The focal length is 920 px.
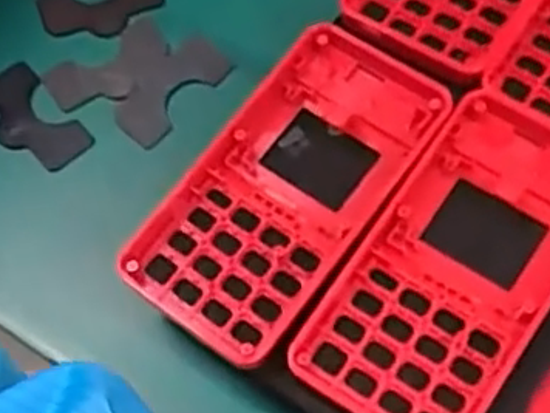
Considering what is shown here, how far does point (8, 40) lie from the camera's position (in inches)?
16.06

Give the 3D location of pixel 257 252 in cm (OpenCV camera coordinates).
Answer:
(-0.6, 1.6, 32.5)

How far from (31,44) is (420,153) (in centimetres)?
18.6

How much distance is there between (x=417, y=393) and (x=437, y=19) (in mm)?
150

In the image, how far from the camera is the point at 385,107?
13.63 inches

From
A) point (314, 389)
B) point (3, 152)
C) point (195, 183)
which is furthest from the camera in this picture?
point (3, 152)

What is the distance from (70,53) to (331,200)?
0.482 feet

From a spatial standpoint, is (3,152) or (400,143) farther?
(3,152)

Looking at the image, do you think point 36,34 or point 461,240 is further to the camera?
point 36,34

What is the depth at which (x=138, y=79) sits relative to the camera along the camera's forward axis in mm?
401

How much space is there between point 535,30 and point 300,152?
0.10 m

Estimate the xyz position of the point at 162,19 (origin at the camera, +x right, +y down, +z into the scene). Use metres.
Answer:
(-0.051, -0.084, 0.419)

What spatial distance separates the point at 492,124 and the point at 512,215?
34 millimetres

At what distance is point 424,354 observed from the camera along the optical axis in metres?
0.31

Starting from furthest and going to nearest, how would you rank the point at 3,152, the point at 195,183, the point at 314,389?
the point at 3,152
the point at 195,183
the point at 314,389

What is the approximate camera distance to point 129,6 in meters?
0.42

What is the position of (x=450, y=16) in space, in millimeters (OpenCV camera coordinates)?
(68, -73, 366)

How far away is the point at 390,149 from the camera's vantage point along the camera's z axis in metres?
0.34

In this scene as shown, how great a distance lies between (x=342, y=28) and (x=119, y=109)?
105 millimetres

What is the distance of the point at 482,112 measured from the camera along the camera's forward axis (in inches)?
13.28

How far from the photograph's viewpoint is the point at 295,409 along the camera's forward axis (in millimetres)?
316

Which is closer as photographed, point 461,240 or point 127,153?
point 461,240

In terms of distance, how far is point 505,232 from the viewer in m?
0.33
